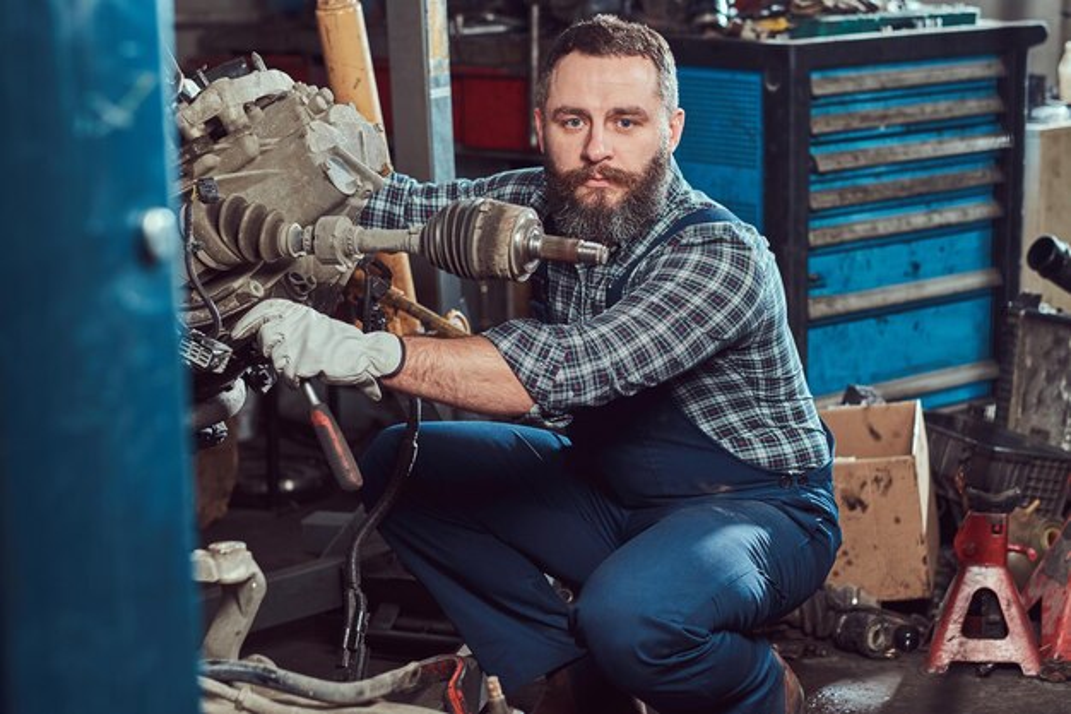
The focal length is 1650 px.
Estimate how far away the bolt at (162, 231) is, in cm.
112.1
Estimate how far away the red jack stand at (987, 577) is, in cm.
308.4
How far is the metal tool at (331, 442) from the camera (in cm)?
203.9
